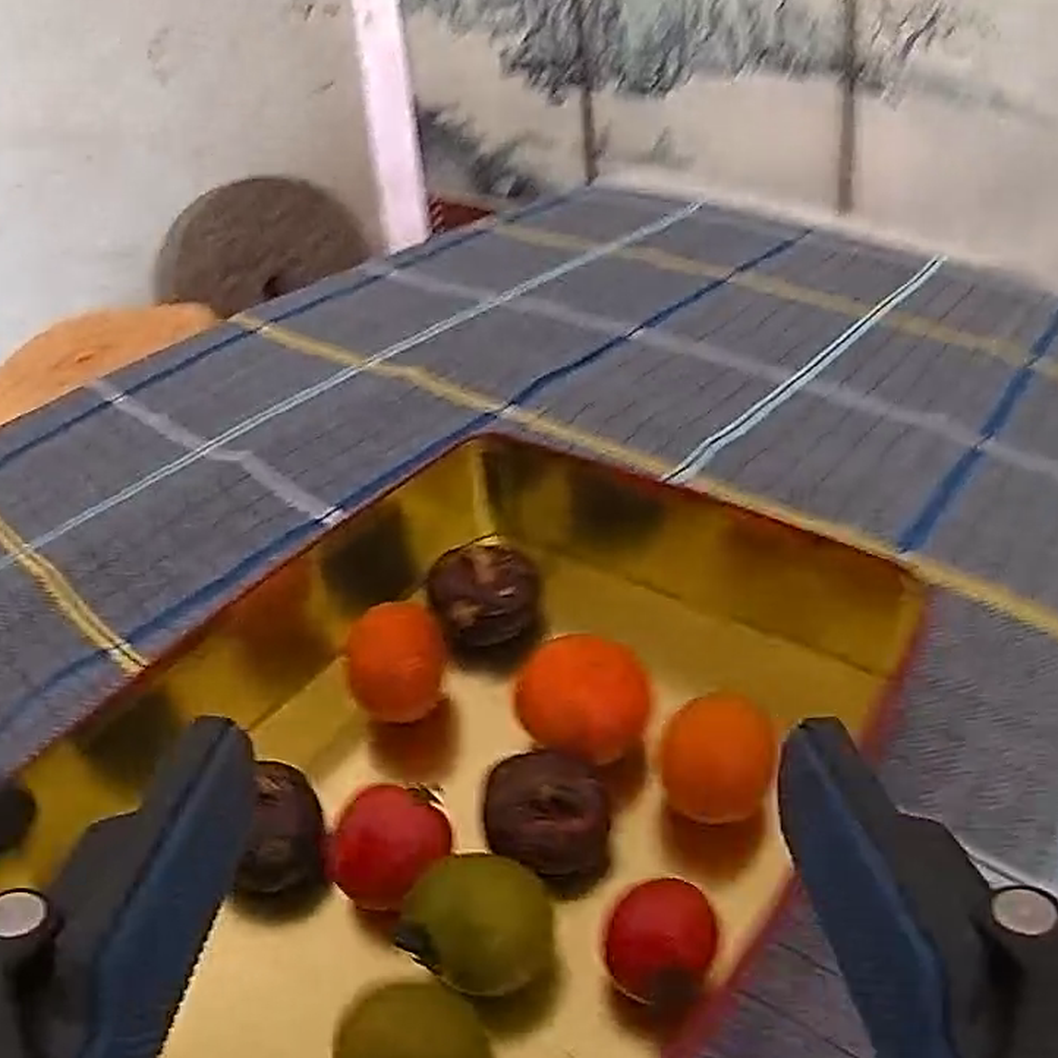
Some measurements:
teleop here, will the orange fruit @ (581, 692) fit between the pads at 0.075 m open? Reply YES or NO.
YES
Which is the more distant of the tray @ (720, 594) and the orange fruit @ (581, 692)?
The tray is further.
What is the distance between the tray @ (720, 594) and the orange fruit @ (581, 692), measured point to point?
It comes to 0.077 m.
For this image, determine the depth of the green fruit @ (411, 1049).
About 0.163 m.
